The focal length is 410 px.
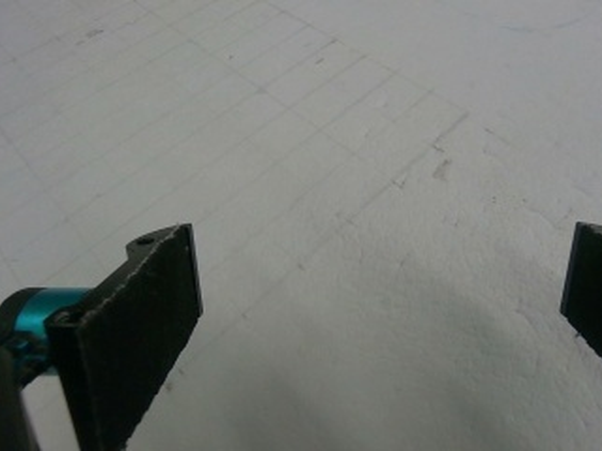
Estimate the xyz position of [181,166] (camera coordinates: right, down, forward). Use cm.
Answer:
(-4.6, -2.3, 16.5)

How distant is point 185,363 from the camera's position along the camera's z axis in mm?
121

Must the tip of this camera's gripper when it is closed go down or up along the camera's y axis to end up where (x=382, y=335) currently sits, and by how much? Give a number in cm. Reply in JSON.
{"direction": "down", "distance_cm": 2.6}

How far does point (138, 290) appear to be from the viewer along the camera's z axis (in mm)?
73

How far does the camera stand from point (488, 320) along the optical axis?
0.12 m

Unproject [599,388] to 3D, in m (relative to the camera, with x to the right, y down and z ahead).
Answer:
(0.080, 0.044, 0.103)

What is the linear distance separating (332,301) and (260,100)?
0.328 feet

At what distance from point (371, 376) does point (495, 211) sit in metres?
0.07

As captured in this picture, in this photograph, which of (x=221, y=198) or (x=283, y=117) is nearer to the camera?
(x=221, y=198)

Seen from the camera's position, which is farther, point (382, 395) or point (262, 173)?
point (262, 173)

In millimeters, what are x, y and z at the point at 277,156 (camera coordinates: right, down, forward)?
(-9, -27, 162)

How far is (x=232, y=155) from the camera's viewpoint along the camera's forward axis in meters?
0.17

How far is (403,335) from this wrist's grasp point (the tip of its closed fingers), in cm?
2.9

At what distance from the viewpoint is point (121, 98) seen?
0.633 feet

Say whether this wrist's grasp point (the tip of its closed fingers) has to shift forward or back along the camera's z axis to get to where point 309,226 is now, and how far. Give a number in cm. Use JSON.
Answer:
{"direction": "forward", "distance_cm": 3.1}

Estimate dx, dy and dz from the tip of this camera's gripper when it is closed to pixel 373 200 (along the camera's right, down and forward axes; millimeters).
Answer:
(8, -16, 34)

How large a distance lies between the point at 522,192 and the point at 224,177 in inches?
4.32

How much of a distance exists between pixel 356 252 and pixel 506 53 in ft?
0.41

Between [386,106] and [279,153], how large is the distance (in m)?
0.05

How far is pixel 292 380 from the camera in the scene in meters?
0.12

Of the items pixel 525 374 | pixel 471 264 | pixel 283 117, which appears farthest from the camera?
pixel 283 117

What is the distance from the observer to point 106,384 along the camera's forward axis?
0.06 m

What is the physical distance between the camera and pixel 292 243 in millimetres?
139

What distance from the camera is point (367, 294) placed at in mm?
126

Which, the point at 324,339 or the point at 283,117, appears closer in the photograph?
the point at 324,339

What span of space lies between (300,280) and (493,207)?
72 millimetres

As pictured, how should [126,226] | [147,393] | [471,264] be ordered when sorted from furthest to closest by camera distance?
[126,226]
[471,264]
[147,393]
